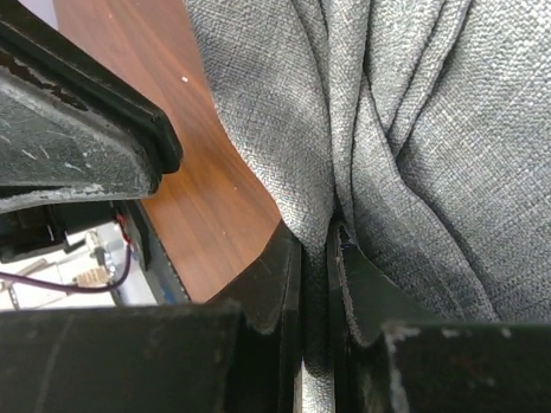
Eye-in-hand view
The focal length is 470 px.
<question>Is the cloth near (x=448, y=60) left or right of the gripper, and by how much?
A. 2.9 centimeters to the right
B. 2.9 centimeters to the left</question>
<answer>A</answer>
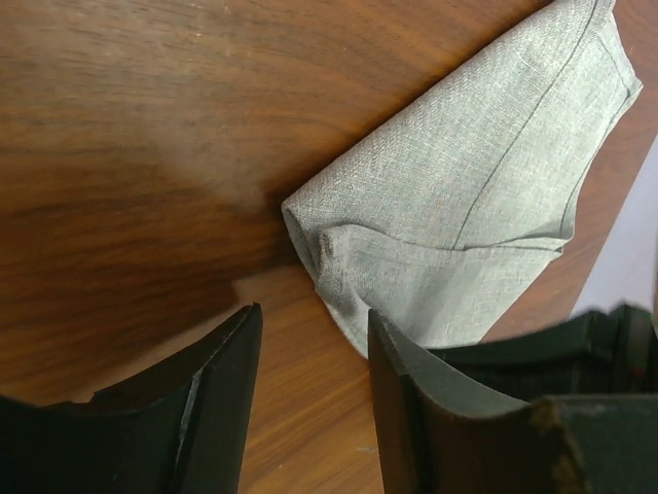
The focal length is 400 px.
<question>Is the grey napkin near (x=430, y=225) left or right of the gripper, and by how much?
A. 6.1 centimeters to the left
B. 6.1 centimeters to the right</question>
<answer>B</answer>
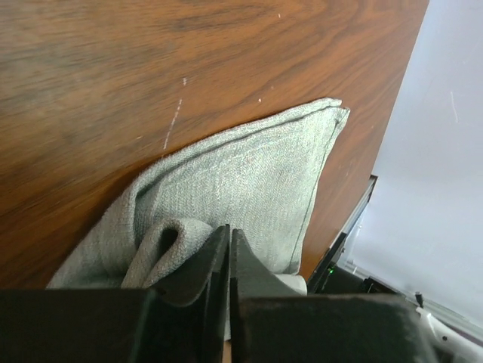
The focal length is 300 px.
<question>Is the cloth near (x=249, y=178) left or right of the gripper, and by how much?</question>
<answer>1.0 centimeters to the right</answer>
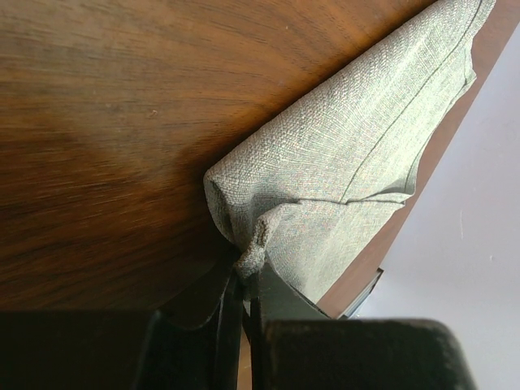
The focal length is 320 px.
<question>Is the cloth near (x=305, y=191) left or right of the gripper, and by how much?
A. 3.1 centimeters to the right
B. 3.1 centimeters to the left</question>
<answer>A</answer>
